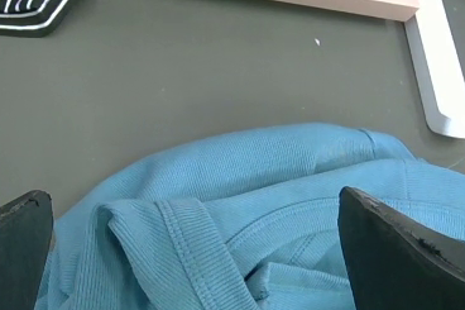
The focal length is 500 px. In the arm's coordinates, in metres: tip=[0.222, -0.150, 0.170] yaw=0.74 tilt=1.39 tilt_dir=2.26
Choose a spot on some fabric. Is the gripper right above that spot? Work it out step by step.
Fabric: at (196, 306)
Where the gripper would land: (159, 253)
Offset right in the image: about 0.017 m
Offset up in the image: about -0.018 m
Image right, in the arm's axes = (cos(yaw), sin(yaw)) = (cos(0.74), sin(0.74)) = (0.738, 0.674)
Image up, in the arm's axes = (-sin(yaw), cos(yaw)) = (-0.674, 0.738)
Move = offset right * image right + offset up * image up = 0.017 * (0.738, 0.674) + (-0.018) * (-0.674, 0.738) = (0.025, -0.002) m
Goal = tip + move = (0.222, -0.150) + (0.025, -0.002) = (0.247, -0.152) m
Length of the move = sqrt(0.025^2 + (-0.002)^2) = 0.025 m
Lined up (within 0.02 m)? 0.025 >= 0.02, so no
